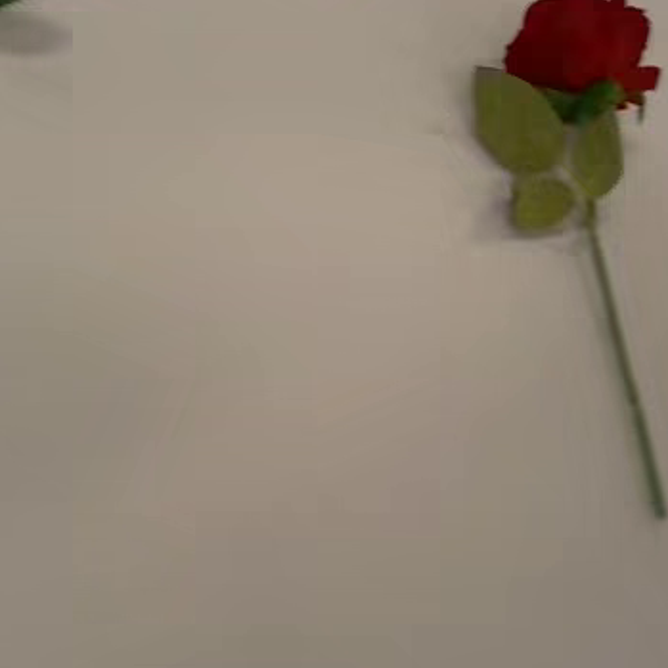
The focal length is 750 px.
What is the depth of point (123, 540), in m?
0.293
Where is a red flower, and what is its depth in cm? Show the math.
Position in the image: (573, 41)
Edge pixels: (518, 32), (644, 50)
Size in the image = sqrt((644 - 518)^2 + (50 - 32)^2) = 127 px
Real size: about 7.6 cm
Distance = focal length * real size / size in the image = 750 * 7.6 / 127 = 44.9 cm
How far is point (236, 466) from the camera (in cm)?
32.1
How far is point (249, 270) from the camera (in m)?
0.356
